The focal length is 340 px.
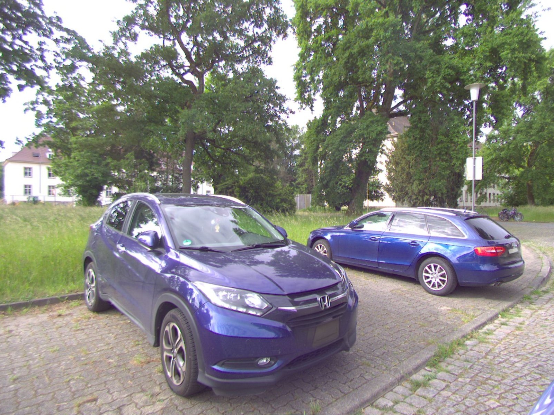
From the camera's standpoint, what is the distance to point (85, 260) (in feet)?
16.5

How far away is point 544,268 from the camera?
7.71 metres

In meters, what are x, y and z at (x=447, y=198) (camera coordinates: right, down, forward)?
(22.63, -1.12, 44.43)

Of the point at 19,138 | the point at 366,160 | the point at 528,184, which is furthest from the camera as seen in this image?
the point at 528,184

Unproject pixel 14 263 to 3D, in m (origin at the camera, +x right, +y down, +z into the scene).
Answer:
(-4.07, 0.84, 5.56)

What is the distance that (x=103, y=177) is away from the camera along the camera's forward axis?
42.6 m

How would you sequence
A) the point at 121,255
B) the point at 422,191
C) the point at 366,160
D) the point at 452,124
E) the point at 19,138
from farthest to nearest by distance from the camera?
the point at 19,138 → the point at 422,191 → the point at 366,160 → the point at 452,124 → the point at 121,255

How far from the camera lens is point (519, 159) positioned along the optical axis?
45829 mm

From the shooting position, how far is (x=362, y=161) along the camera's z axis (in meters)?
24.9

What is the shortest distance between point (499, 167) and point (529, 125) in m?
6.17

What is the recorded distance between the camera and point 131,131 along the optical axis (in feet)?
65.2

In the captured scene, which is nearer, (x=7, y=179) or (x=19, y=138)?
(x=19, y=138)

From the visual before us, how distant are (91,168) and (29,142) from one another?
22.9 ft

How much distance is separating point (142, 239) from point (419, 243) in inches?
185

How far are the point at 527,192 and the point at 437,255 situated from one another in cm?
6196

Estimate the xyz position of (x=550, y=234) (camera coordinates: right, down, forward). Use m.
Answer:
(13.59, 1.29, 16.41)

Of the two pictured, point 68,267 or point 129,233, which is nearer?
point 129,233

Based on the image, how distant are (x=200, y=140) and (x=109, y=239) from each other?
23.9 m

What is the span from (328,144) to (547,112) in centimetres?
3637

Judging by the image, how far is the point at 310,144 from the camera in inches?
1197

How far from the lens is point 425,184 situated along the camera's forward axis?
126 ft

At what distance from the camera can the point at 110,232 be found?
434cm

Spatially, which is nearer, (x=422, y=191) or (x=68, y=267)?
(x=68, y=267)
